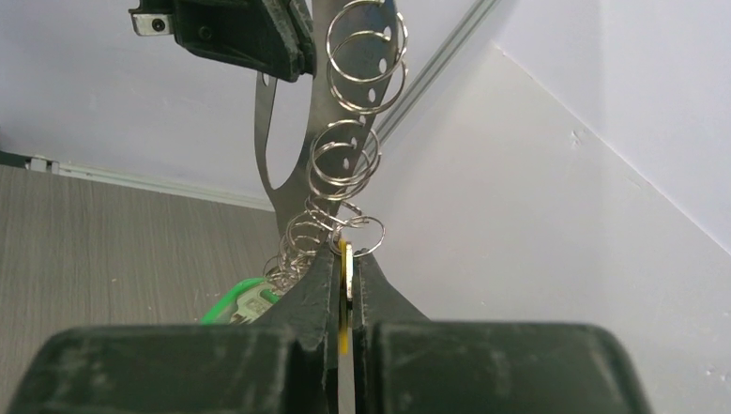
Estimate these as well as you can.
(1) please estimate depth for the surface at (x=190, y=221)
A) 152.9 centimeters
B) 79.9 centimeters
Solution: B
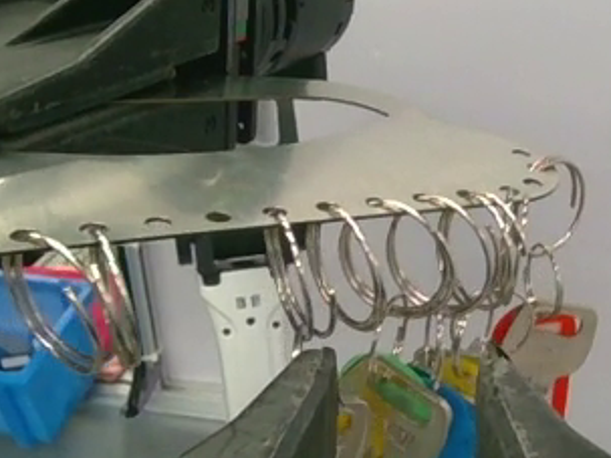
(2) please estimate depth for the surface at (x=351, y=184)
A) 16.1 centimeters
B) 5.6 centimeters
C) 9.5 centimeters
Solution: A
